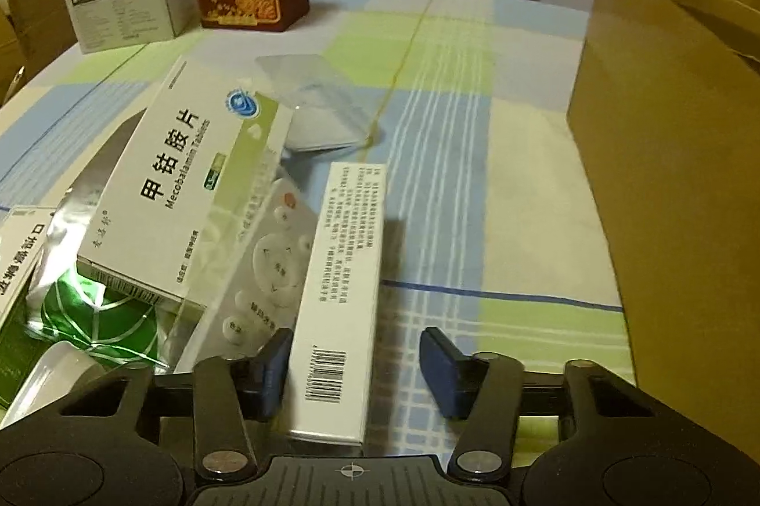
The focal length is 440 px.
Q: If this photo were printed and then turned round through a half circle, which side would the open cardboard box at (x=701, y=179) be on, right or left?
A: left
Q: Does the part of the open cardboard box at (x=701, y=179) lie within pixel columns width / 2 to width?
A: yes
